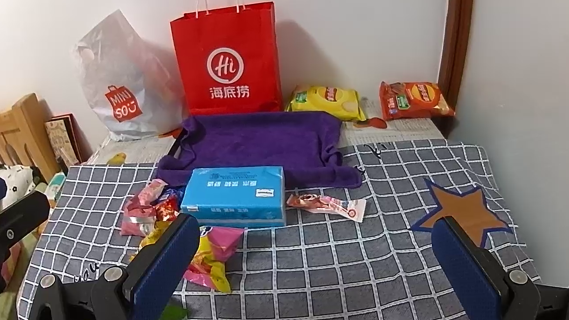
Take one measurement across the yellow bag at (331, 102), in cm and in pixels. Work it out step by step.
True size ≈ 16.6 cm
Edge pixels: (290, 98), (360, 106)
Size in pixels = √((360 − 290)² + (106 − 98)²) = 70 px
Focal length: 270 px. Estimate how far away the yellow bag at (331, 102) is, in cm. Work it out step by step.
Depth = focal length × true size / size in pixels = 270 × 16.6 / 70 = 64.0 cm
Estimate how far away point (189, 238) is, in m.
0.095
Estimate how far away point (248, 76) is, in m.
0.567
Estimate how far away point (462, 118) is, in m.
0.686
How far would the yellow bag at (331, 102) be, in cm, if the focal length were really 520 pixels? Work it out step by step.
Depth = focal length × true size / size in pixels = 520 × 16.6 / 70 = 123.3 cm
